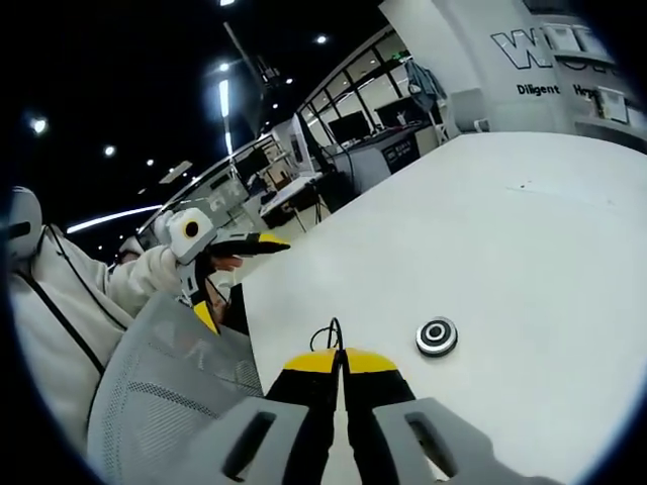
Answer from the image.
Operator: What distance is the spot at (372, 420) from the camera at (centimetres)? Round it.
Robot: Around 5 centimetres
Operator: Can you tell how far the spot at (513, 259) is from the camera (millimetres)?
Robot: Around 209 millimetres
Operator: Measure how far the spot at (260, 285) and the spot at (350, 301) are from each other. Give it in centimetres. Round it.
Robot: Around 28 centimetres
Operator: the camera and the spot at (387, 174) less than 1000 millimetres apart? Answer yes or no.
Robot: No
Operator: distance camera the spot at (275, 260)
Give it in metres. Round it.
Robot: Around 0.59 metres
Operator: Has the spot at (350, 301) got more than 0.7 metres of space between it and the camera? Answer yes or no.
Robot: No
